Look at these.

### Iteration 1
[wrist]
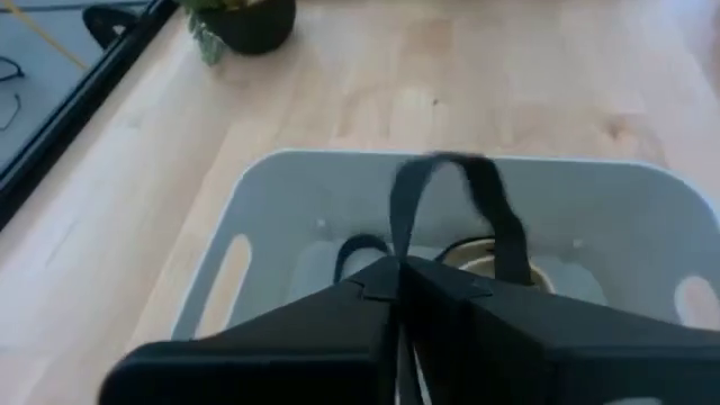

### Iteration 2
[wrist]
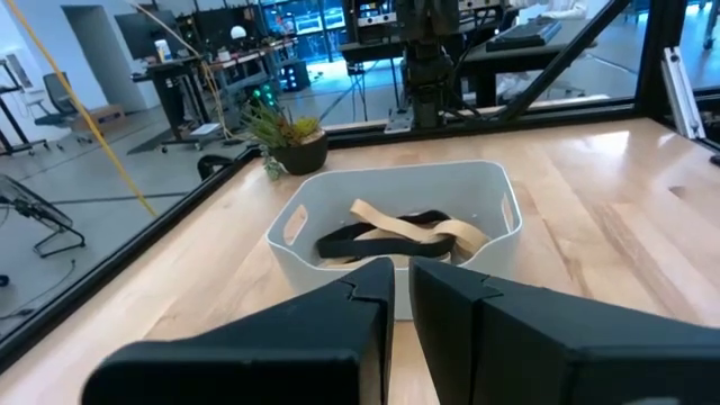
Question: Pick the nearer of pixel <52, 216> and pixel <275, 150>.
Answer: Pixel <275, 150> is in front.

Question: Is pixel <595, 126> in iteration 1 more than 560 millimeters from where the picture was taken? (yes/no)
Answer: no

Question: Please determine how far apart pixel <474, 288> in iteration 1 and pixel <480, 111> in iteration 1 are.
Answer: Around 245 millimeters.

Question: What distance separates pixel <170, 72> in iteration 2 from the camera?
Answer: Estimated at 3972 millimeters.

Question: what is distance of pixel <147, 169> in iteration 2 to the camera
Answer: Pixel <147, 169> in iteration 2 sits about 3906 millimeters away.

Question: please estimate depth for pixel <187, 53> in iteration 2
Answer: Somewhere near 4045 millimeters.

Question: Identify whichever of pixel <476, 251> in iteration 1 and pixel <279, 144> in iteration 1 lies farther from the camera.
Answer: Pixel <279, 144> in iteration 1 is deeper.

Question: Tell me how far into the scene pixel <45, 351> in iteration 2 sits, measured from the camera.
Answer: 337 millimeters from the camera.

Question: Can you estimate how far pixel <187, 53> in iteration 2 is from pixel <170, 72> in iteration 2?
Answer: Just about 293 millimeters.

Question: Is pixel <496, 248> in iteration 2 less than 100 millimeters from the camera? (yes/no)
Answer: no

